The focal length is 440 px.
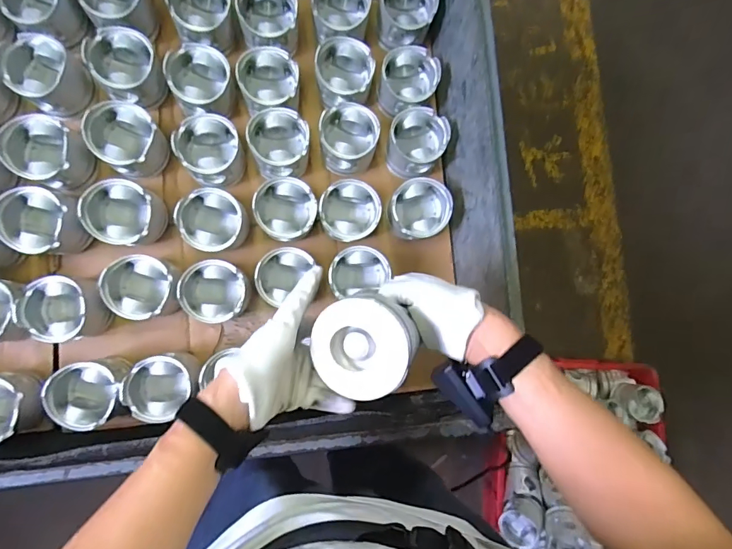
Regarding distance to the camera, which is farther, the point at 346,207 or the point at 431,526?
the point at 346,207

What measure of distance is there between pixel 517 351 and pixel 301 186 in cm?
41.3

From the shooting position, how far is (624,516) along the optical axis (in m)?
0.30

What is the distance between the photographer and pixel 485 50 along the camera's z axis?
0.61 metres

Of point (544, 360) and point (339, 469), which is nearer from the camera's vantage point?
point (544, 360)

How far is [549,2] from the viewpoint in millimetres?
1430

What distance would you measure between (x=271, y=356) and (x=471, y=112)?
1.588 ft

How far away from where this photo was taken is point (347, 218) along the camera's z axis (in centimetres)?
71.8

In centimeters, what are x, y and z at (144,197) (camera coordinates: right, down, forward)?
(-32.2, -11.1, 63.8)

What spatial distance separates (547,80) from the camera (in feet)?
4.49

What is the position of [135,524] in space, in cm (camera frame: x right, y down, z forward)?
(-15.7, 17.0, 29.8)

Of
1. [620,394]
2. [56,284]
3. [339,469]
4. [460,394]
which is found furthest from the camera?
[620,394]

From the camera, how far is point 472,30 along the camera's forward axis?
638 mm

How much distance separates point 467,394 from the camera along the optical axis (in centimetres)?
42.8

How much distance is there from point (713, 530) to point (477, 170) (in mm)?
491

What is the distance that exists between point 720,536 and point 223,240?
609mm

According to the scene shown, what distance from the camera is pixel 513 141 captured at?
1.33 metres

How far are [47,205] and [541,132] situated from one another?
1265 mm

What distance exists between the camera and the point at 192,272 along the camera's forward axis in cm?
65.5

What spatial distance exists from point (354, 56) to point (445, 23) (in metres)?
0.16

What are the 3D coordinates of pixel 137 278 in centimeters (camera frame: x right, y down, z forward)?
(-34.8, 0.6, 66.7)

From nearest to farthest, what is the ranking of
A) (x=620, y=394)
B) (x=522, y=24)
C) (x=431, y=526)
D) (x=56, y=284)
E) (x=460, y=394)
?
(x=431, y=526) < (x=460, y=394) < (x=56, y=284) < (x=620, y=394) < (x=522, y=24)
